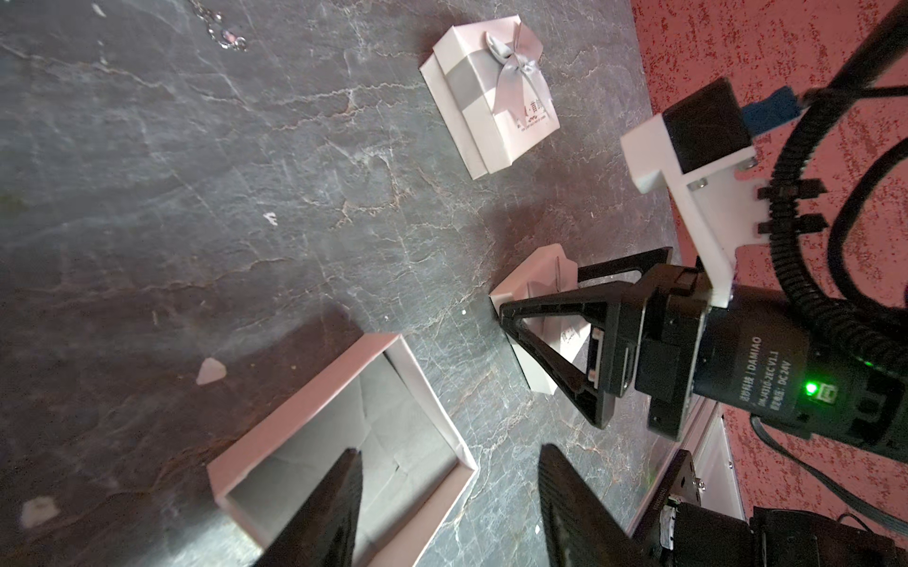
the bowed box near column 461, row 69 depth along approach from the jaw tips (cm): 15.0
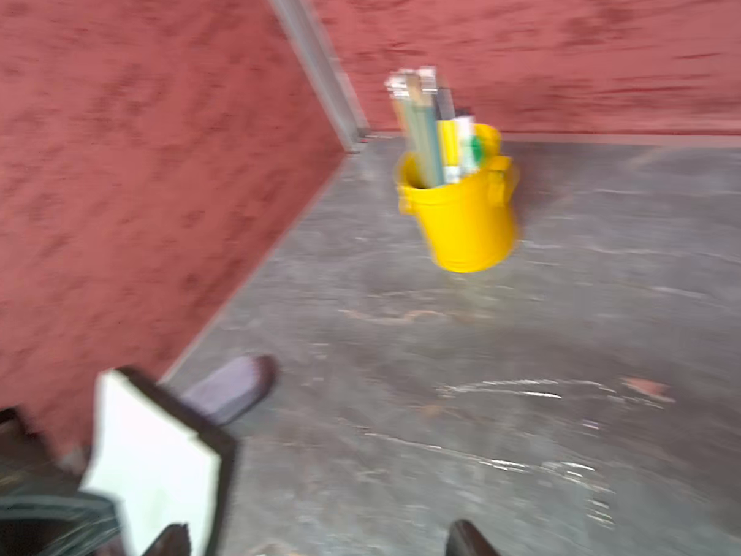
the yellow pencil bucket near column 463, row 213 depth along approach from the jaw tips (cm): 34.2
